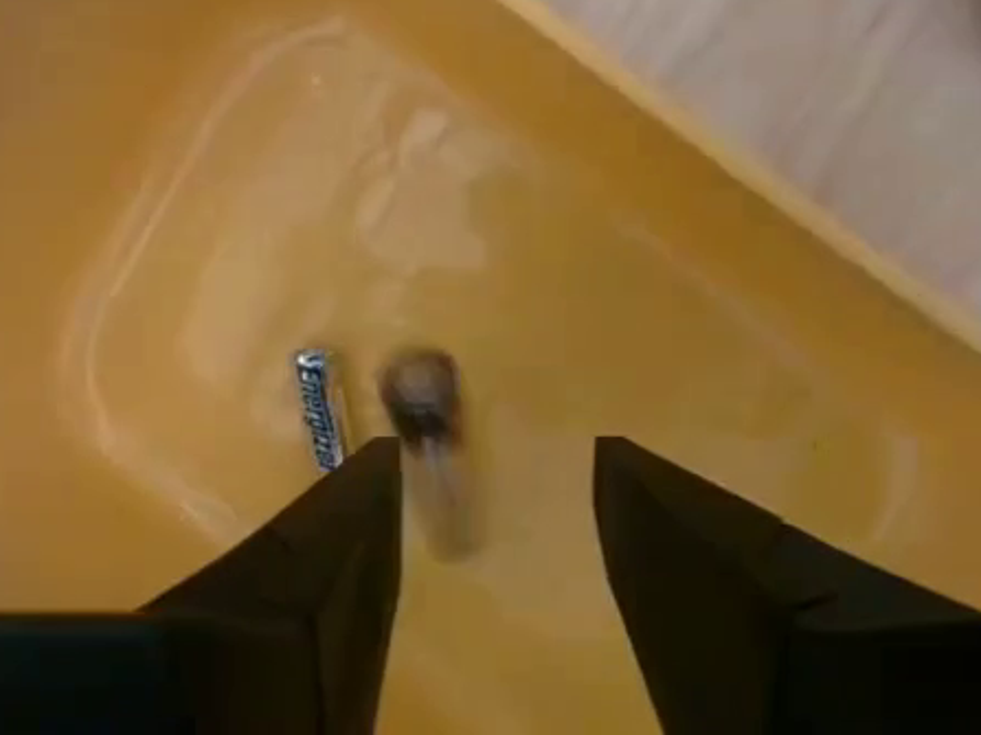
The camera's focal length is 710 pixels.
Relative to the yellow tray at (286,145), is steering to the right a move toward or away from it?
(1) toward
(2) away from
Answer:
2
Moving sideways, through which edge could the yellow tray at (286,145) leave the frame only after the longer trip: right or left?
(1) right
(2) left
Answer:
1
